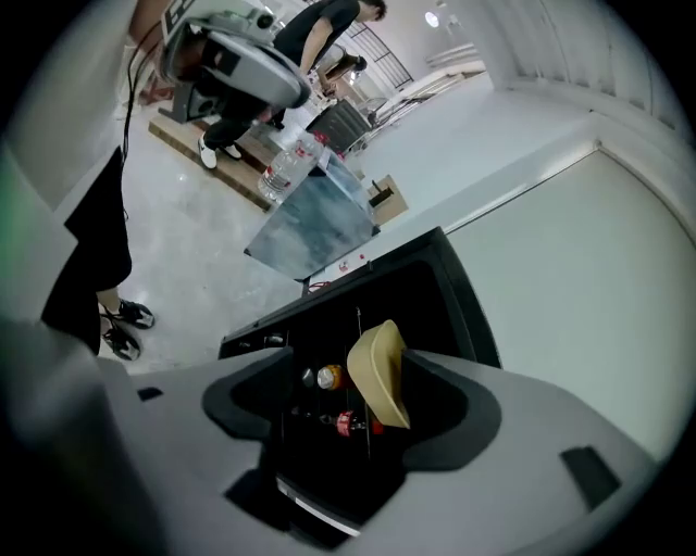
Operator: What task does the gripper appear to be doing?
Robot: It appears to be picking up or placing a yellowish curved object at a dark container.
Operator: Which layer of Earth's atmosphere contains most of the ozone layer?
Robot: Most of the ozone layer is in the stratosphere.
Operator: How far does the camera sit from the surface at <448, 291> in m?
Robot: The depth is 0.155 metres.
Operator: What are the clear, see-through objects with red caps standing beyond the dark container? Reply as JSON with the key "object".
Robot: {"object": "plastic bottles"}
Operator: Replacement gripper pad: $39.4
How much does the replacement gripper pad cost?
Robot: $39.4
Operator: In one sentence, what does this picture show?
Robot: A fisheye view from a gripper shows its jaws around a yellowish curved object above a dark container, with people and equipment in a bright room behind.
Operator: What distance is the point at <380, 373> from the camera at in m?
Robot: That's 0.179 metres.
